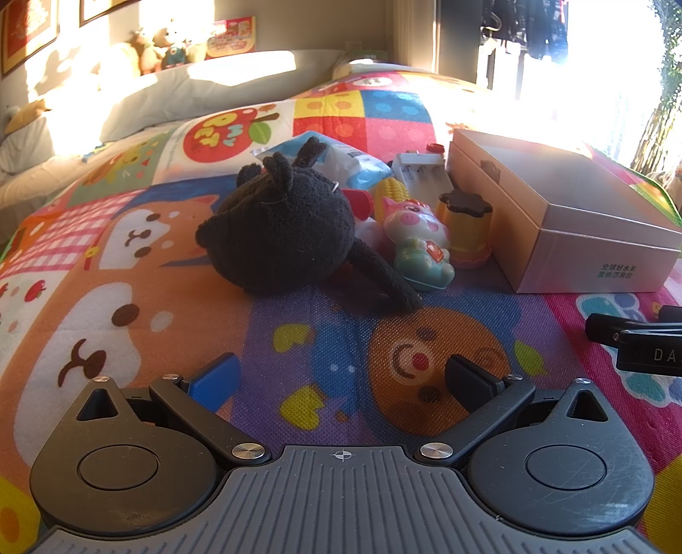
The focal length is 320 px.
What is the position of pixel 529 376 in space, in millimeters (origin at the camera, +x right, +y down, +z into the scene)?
(102, 52, 146)

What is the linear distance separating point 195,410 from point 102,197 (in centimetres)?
45.6

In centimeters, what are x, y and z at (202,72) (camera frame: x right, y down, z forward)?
(-61.6, -92.4, 109.0)

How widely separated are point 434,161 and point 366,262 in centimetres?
16.0

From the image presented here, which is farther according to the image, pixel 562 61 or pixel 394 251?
pixel 562 61

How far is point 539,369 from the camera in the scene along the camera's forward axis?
14.9cm

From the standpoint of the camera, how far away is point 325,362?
6.22 inches

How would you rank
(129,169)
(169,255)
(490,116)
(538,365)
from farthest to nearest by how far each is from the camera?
(490,116) → (129,169) → (169,255) → (538,365)

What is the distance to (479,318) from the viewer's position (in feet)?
0.59

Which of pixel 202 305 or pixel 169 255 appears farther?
pixel 169 255

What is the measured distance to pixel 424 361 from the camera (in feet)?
0.52

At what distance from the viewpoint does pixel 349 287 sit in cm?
20.2

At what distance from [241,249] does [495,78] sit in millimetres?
4129

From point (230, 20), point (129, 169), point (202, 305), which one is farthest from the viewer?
point (230, 20)

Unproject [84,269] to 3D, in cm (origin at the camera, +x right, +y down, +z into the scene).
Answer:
(-23.3, -1.0, 21.8)

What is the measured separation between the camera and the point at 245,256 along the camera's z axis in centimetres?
16.2

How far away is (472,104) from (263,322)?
503 mm

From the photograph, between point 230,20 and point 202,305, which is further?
point 230,20

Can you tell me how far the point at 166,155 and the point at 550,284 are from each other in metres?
0.48

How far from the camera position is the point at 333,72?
3.686ft

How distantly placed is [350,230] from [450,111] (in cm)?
38.9

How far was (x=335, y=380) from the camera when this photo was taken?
149 millimetres

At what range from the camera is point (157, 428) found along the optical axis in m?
0.06
